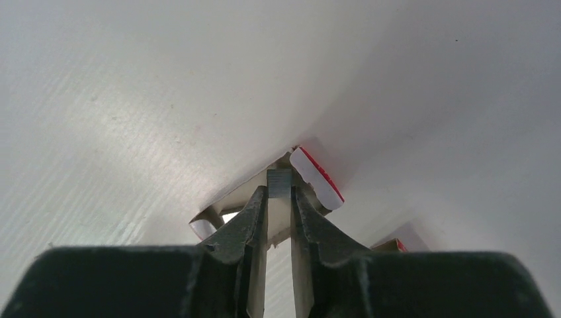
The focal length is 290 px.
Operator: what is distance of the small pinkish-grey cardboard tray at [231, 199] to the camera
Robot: 15.8 cm
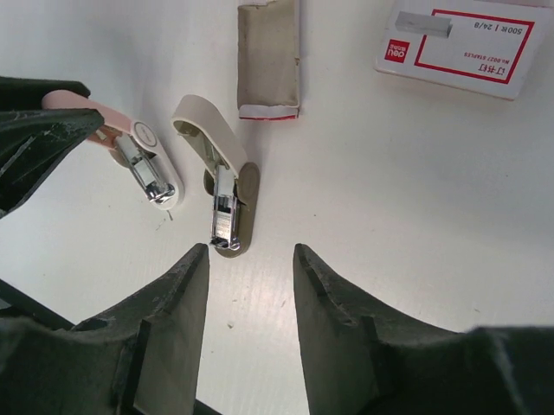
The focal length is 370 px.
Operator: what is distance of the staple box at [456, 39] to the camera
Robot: 17.9 cm
